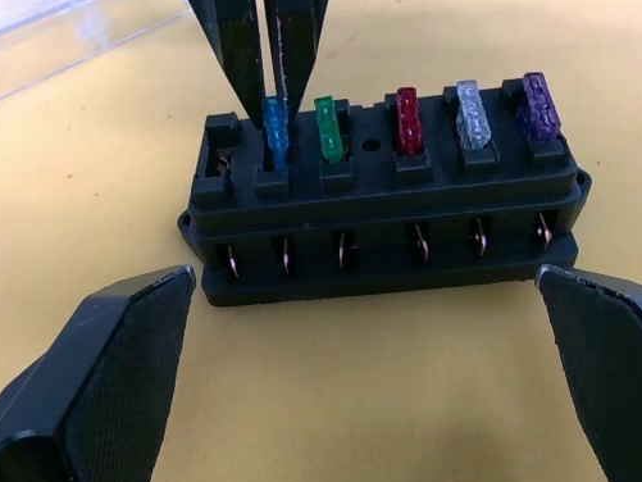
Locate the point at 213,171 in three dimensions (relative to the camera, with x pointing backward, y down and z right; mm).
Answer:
(-129, -18, -28)

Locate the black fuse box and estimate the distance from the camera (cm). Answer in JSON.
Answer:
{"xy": [385, 199], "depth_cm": 11.7}

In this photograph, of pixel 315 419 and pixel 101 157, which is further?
pixel 101 157

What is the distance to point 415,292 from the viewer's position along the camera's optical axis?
13.3cm

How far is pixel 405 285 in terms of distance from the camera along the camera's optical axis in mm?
130

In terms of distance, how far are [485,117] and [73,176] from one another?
0.130 metres

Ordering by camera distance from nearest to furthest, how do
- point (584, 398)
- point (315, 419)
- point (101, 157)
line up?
1. point (584, 398)
2. point (315, 419)
3. point (101, 157)

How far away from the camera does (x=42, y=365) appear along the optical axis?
0.063m

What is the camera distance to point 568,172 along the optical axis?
114 mm

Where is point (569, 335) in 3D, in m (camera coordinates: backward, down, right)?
(-0.091, 0.017, 0.045)

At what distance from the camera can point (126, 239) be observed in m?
0.149

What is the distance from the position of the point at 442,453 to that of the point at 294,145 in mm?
80

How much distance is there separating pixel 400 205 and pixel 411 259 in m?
0.017

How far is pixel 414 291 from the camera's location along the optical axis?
5.24 inches

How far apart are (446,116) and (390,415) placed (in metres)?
0.076

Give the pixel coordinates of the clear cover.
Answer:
(57, 13)

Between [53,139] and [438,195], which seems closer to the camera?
[438,195]

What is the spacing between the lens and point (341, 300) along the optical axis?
0.133 metres

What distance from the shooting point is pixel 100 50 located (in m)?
0.206
